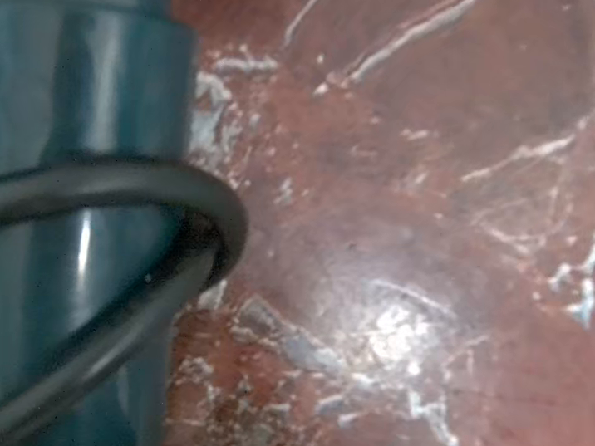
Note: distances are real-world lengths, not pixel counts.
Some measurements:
1. What's the spatial distance between the spot at pixel [409, 49] and the spot at pixel [79, 141]? Tell me briefly.
It comes to 71 millimeters.
2. Give me the direct distance from the spot at pixel [561, 100] to the spot at pixel [292, 314]. Tell me briefly.
Roughly 61 millimeters.
3. Estimate the camera's range to the spot at pixel [330, 306]. Tell me briefly.
The camera is 117 millimeters from the spot at pixel [330, 306].
4. Is the spot at pixel [292, 314] farther from the camera than the spot at pixel [79, 141], or is it the other way around? Tell me briefly.
The spot at pixel [292, 314], I'd say.
5. What's the distance to the spot at pixel [561, 100] from the camera position? Tell me briefly.
Maybe 122 millimeters.
6. From this vantage point, how far off is the spot at pixel [474, 276]? Tell me briefly.
Around 122 millimeters.
